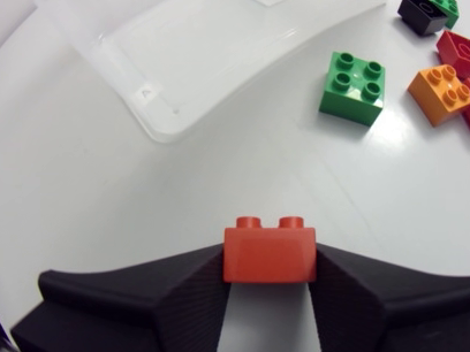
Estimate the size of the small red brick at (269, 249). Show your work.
Actual span ≈ 3.1 cm
Edges: (224, 249), (316, 249)
Apparent span = 316 - 224 = 92 px
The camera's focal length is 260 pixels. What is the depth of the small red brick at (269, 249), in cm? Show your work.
Distance from the camera = focal length · actual span / apparent span = 260 · 3.1 / 92 = 8.8 cm
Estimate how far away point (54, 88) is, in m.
0.151
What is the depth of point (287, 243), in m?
0.085
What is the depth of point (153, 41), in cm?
15.9
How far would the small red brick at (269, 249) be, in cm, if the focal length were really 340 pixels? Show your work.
Distance from the camera = focal length · actual span / apparent span = 340 · 3.1 / 92 = 11.5 cm
